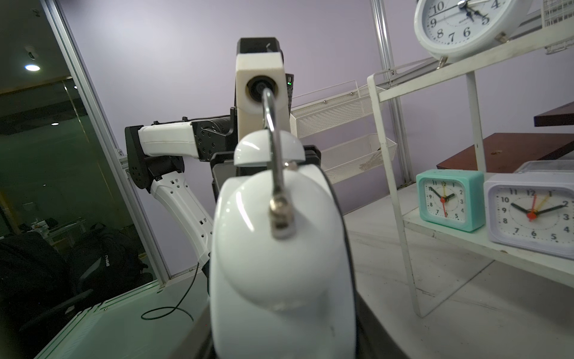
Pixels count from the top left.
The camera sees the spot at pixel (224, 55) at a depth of 650 mm.
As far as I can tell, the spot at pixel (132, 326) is 527 mm from the camera.
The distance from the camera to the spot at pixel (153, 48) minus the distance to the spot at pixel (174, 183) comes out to 166 mm.
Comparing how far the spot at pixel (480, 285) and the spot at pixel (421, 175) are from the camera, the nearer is the spot at pixel (421, 175).
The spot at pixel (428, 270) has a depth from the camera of 416 mm.
